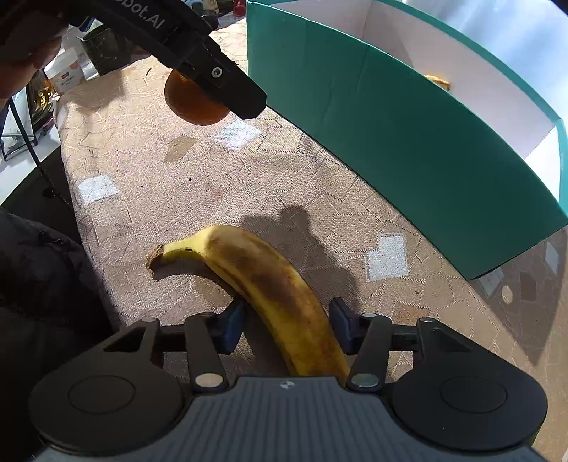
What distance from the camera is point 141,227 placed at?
0.603 ft

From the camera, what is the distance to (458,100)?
104 millimetres

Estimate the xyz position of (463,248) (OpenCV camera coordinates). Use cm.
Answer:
(13.2, 0.7, 16.7)

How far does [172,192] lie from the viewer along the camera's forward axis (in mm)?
198

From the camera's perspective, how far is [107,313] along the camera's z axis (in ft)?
0.508

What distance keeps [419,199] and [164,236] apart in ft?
0.622

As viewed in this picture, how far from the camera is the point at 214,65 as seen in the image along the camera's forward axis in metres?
0.086

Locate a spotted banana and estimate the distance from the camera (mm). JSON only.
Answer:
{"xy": [269, 284], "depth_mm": 123}

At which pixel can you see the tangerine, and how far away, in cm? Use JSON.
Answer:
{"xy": [191, 106], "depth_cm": 11.6}

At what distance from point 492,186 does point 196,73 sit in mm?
164

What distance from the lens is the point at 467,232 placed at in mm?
156

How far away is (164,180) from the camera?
20.3 centimetres

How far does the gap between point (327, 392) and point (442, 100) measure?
0.146 meters

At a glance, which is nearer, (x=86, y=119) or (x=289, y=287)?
(x=289, y=287)

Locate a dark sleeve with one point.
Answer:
(38, 284)

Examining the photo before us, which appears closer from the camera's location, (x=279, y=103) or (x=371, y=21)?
(x=279, y=103)

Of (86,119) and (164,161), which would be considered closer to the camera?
(164,161)

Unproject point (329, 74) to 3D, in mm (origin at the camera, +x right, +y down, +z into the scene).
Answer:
(30, -116, 158)

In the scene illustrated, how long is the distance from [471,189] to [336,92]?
0.373 ft

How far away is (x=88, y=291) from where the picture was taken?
153mm
